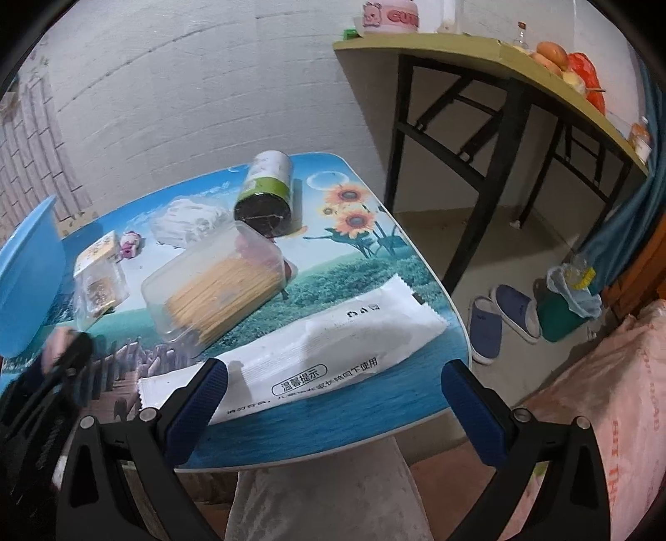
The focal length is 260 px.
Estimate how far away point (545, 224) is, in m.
1.12
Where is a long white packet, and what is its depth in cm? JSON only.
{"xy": [338, 346], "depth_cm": 13.2}
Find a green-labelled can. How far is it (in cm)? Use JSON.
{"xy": [264, 199], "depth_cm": 18.2}
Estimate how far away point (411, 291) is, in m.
0.16
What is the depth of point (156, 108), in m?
0.46
